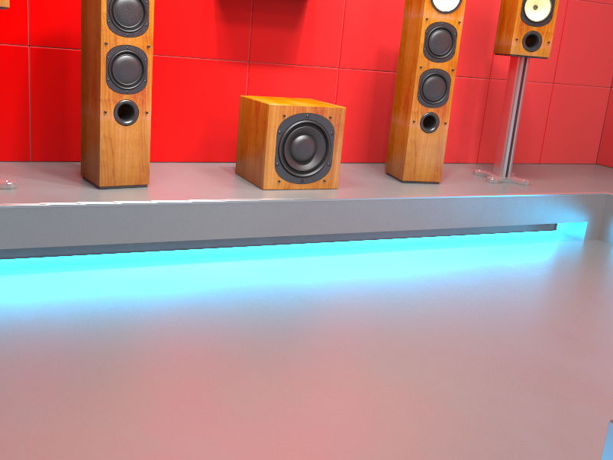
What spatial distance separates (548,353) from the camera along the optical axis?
210 centimetres

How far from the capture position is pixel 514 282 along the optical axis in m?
2.75

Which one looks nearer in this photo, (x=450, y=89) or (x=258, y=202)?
(x=258, y=202)

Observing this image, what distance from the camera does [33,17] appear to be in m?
2.84

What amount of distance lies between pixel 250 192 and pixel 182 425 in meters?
1.37

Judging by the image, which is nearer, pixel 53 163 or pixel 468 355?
pixel 468 355

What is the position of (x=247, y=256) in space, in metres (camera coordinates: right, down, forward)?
(-0.24, 0.11, 2.77)

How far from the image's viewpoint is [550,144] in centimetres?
430

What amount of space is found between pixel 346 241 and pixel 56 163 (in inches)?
53.4

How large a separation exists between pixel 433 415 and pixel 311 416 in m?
0.31

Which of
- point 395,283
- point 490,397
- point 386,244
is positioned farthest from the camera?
point 386,244

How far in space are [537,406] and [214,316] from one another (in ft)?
3.23

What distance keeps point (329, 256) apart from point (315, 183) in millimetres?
326

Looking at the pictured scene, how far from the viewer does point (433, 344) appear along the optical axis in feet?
6.87

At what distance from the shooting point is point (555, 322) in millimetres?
2366

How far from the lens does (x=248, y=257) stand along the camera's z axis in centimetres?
276

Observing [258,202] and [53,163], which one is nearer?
[258,202]

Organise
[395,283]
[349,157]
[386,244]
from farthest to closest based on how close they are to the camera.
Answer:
[349,157] → [386,244] → [395,283]

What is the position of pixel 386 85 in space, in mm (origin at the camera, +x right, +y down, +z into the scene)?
(435, -781, 3666)

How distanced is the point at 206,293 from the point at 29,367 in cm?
71

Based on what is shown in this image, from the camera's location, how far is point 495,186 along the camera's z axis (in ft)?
11.1

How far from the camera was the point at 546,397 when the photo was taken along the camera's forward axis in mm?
1824

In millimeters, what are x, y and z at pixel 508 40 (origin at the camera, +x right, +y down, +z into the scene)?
(1001, -939, 3348)
